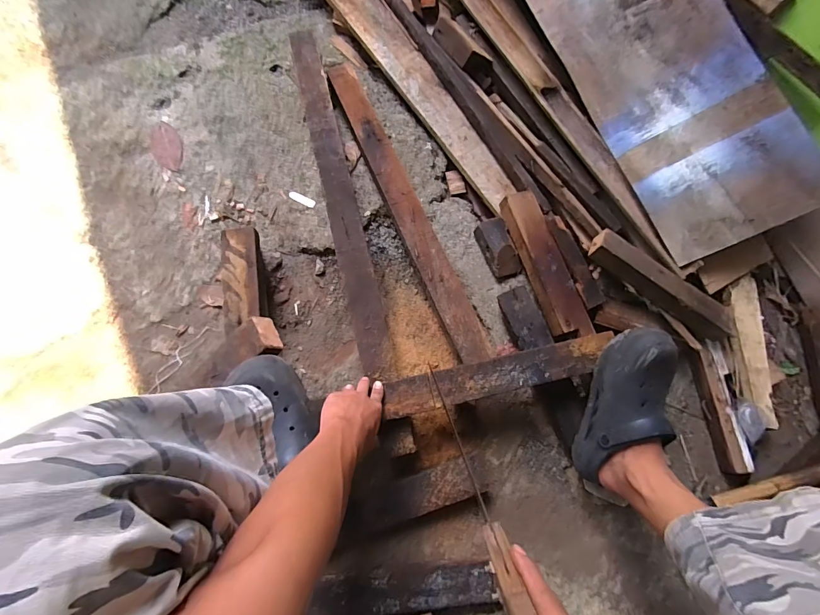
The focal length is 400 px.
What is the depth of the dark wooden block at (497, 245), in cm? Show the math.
Opposite edges: (485, 220), (509, 277)
Real size: about 12.5 cm
Size in the image = sqrt((509 - 485)^2 + (277 - 220)^2) = 62 px
Depth = focal length * real size / size in the image = 400 * 12.5 / 62 = 80.6 cm
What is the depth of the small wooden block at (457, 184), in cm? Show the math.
Opposite edges: (452, 170), (458, 195)
Real size: about 5.7 cm
Size in the image = sqrt((458 - 452)^2 + (195 - 170)^2) = 26 px
Depth = focal length * real size / size in the image = 400 * 5.7 / 26 = 87.7 cm
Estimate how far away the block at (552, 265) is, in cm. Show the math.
Opposite edges: (516, 193), (577, 335)
Real size: about 29.8 cm
Size in the image = sqrt((577 - 516)^2 + (335 - 193)^2) = 155 px
Depth = focal length * real size / size in the image = 400 * 29.8 / 155 = 76.9 cm
